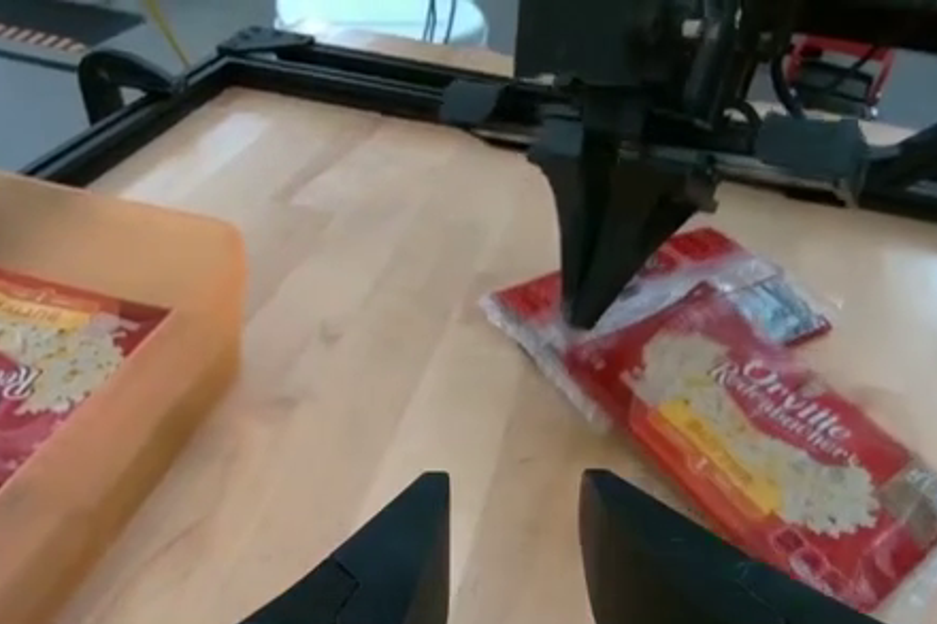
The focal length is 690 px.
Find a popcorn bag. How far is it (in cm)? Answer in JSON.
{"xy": [816, 493], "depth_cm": 27.7}
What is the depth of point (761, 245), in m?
0.439
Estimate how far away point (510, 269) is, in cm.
39.9
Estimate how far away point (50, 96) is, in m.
2.472
